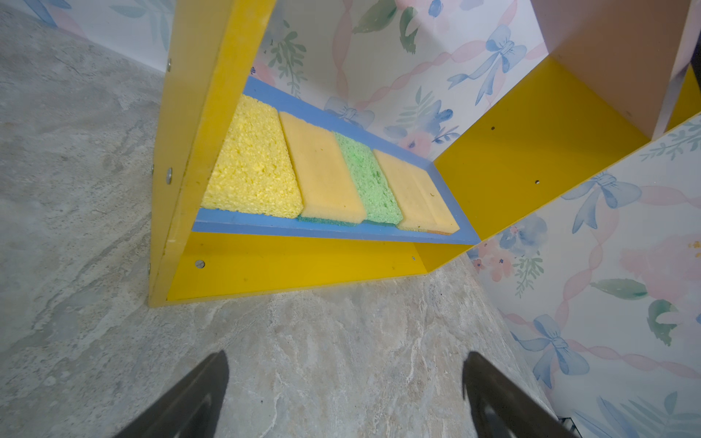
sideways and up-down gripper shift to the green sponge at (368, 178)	right: 3 cm, up: 0 cm
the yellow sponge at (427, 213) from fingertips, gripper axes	right: 12 cm, down: 5 cm, forward: 25 cm
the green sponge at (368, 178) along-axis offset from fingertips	22 cm
